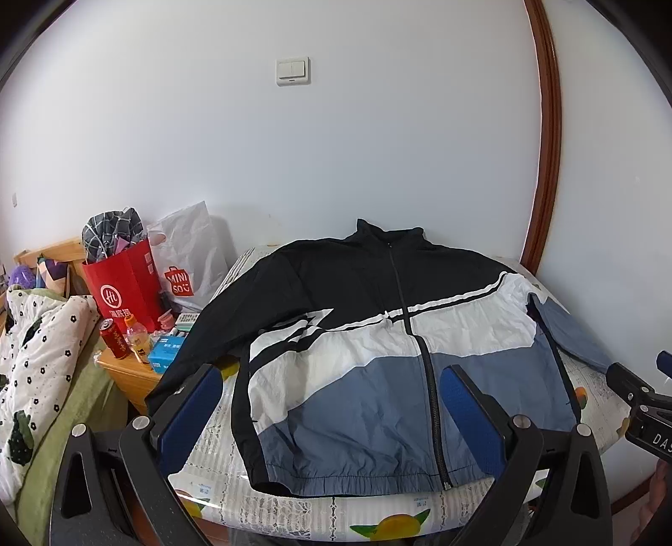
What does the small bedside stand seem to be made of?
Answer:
Light-coloured wood.
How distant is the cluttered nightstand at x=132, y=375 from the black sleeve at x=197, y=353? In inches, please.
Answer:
15.4 inches
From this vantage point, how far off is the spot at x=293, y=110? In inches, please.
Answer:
22.1 inches
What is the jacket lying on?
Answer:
The jacket is lying on a table covered with a fruit-print tablecloth.
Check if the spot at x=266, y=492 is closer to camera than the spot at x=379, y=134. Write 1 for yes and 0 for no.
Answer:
1
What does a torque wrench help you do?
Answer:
It helps you tighten a bolt or nut to a specific tightness.
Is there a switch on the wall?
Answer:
Yes, a white one.
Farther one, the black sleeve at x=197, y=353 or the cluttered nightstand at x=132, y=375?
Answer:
The cluttered nightstand
